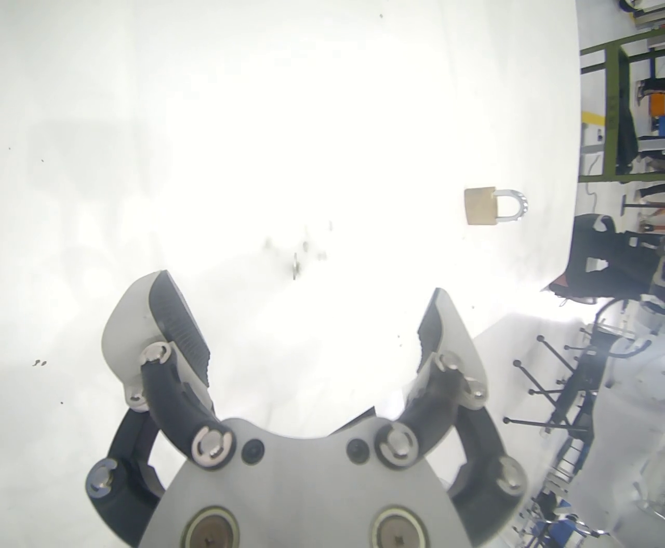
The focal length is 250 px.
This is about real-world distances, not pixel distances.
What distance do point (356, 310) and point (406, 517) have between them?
200mm

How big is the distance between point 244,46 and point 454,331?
0.206 m

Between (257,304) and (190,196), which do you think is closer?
(190,196)

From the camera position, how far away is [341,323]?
0.239m

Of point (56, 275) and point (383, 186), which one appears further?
point (383, 186)

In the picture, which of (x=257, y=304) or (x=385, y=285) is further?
(x=385, y=285)

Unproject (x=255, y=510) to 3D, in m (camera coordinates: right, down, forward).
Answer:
(-0.012, 0.049, 0.049)

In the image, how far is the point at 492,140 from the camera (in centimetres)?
30.2

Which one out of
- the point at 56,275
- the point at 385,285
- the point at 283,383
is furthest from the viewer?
the point at 385,285

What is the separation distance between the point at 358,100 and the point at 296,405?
276 mm

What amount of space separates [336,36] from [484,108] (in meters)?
0.216

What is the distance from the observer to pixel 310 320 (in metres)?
0.222

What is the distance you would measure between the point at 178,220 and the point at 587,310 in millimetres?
4652

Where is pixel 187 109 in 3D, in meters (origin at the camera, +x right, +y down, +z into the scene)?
(-0.077, -0.102, 0.145)

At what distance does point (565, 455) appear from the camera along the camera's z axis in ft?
11.633

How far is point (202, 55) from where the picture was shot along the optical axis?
0.143 metres

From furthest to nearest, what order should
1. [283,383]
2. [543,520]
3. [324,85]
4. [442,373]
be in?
[543,520], [283,383], [324,85], [442,373]

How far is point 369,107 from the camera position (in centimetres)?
20.7

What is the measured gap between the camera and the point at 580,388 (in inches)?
73.23

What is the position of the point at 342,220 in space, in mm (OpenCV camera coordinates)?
(24, -49, 216)

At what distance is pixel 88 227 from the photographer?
0.134m

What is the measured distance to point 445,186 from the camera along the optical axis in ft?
0.900

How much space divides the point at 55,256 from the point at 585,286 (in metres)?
2.581
